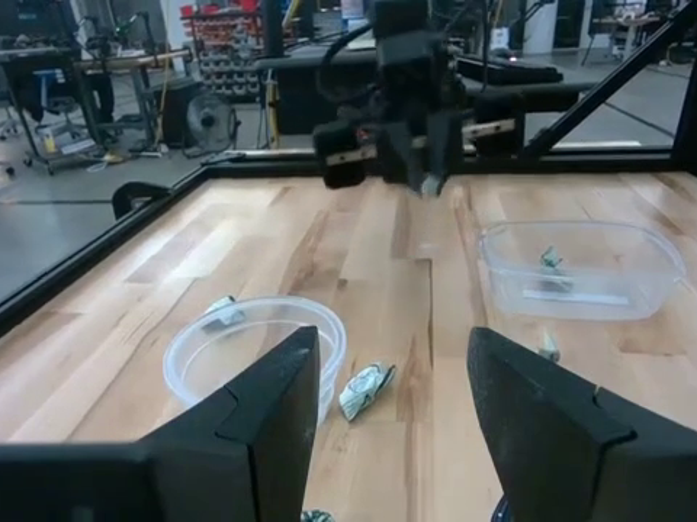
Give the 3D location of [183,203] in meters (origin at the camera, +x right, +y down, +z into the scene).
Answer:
(-0.218, -0.076, 0.624)

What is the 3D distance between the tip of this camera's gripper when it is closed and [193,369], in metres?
0.271

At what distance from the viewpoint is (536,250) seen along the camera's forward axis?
448 mm

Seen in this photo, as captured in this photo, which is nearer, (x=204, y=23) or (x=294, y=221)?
(x=294, y=221)

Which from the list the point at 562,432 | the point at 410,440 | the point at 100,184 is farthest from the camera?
the point at 100,184

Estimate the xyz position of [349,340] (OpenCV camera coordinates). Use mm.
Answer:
(1, 60, 357)

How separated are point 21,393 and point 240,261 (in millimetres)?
210

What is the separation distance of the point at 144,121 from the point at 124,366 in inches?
140.94

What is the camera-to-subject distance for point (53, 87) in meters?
3.313

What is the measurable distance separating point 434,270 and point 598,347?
152mm

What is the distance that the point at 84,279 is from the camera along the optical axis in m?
0.467

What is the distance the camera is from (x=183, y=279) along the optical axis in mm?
453

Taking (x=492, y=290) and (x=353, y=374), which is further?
(x=492, y=290)

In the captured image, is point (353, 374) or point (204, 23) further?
point (204, 23)

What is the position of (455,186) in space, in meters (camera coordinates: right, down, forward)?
(0.137, -0.096, 0.605)

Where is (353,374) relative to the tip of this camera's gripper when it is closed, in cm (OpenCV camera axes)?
(-0.8, 5.9, 21.5)

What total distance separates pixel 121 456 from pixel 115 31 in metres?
4.117

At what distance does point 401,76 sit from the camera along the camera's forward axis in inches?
14.36

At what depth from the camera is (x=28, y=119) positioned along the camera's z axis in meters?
3.461

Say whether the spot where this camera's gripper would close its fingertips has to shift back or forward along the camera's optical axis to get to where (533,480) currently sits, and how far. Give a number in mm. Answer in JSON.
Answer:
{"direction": "back", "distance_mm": 33}

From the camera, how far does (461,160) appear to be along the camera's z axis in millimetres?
362

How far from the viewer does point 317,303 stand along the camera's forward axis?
0.390m

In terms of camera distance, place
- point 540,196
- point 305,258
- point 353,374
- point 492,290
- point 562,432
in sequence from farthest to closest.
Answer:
point 540,196
point 305,258
point 492,290
point 353,374
point 562,432

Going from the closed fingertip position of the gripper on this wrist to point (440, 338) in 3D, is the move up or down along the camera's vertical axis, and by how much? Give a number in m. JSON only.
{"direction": "down", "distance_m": 0.038}

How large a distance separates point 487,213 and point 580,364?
24.8 cm

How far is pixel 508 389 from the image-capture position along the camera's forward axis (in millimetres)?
84

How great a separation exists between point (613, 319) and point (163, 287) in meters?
0.386
